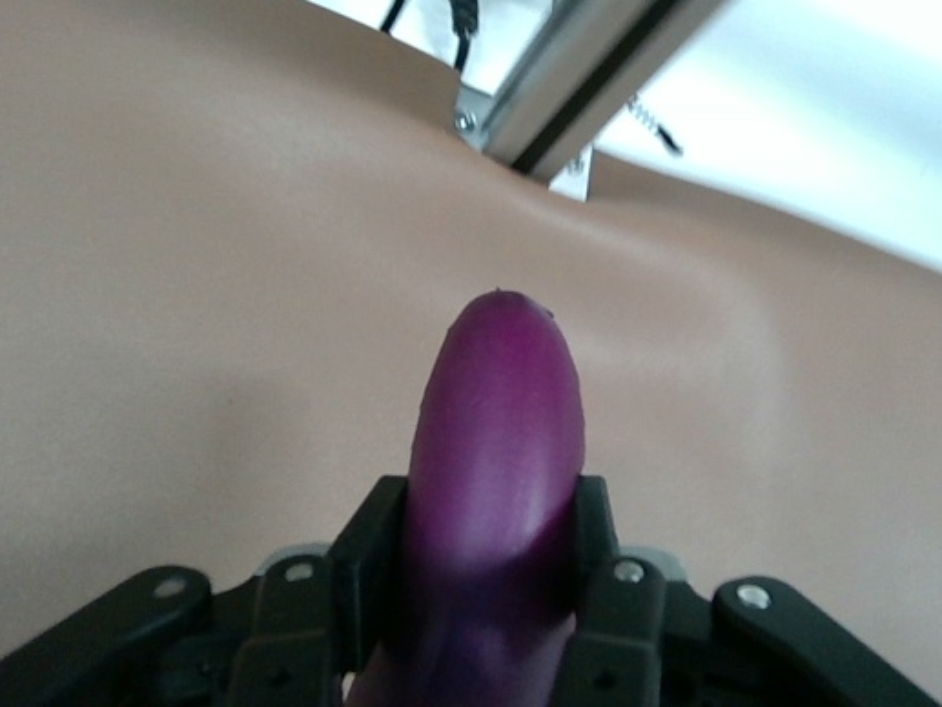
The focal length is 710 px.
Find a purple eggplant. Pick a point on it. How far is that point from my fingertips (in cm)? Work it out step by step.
Where the fingertips would meet: pixel (487, 544), depth ≈ 16.4 cm
Purple eggplant: pixel (480, 629), depth ≈ 11.9 cm
Forward = object depth - fingertip depth = 11.9 - 16.4 = -4.5 cm
Right of the fingertips ≈ 0.1 cm
Down from the fingertips ≈ -0.2 cm
Total distance = sqrt(forward^2 + right^2 + down^2) = sqrt((-4.5)^2 + 0.1^2 + (-0.2)^2) = 4.5 cm
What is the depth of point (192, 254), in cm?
27.5
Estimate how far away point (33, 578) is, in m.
0.222
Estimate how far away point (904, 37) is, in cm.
55.6
